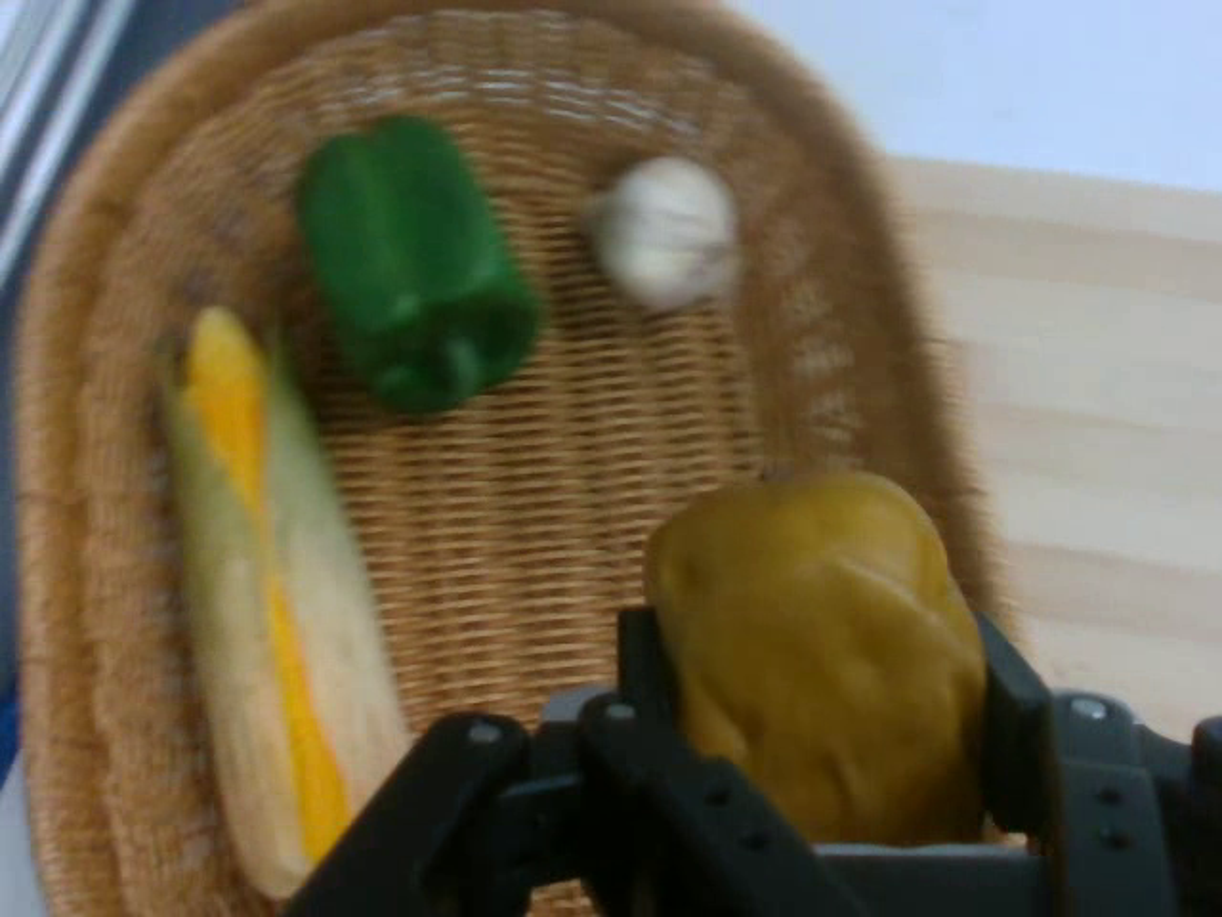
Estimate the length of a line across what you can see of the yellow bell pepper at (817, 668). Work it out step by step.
Physical span ~ 4.0 cm
Endpoints: (681, 689), (979, 645)
Span in pixels = sqrt((979 - 681)**2 + (689 - 645)**2) = 301 px
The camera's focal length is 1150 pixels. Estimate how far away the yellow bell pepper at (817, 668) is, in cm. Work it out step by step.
Distance = focal length * physical span / span in pixels = 1150 * 4.0 / 301 = 15.3 cm
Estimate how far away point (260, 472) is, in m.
0.345
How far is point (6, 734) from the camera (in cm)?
37.1
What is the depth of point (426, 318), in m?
0.345
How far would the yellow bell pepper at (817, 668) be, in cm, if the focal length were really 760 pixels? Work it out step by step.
Distance = focal length * physical span / span in pixels = 760 * 4.0 / 301 = 10.1 cm
